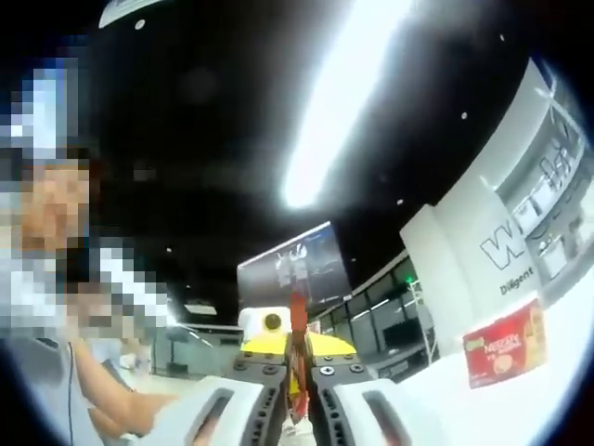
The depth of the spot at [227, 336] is 4.9 meters.
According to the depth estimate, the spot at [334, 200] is 2.4 meters from the camera.
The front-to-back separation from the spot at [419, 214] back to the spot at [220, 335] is 2.3 meters.
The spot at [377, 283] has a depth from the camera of 4.1 meters.
